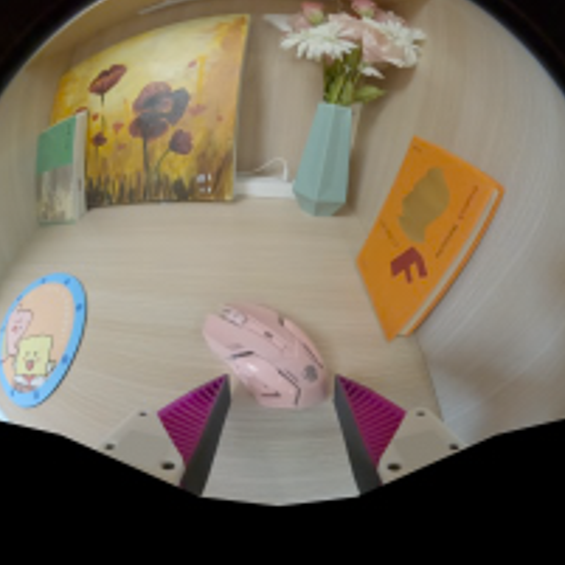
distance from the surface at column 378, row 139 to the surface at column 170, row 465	46 centimeters
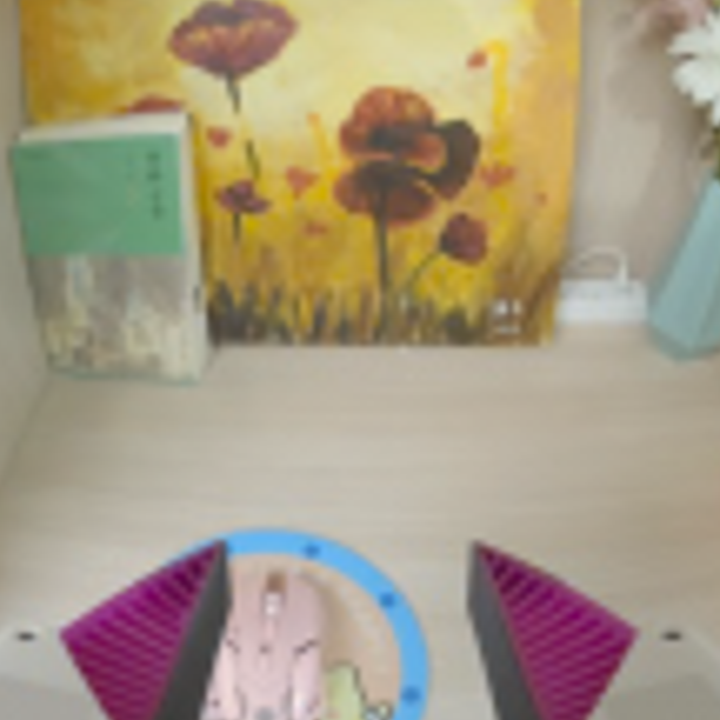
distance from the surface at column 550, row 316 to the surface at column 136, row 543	42 centimeters
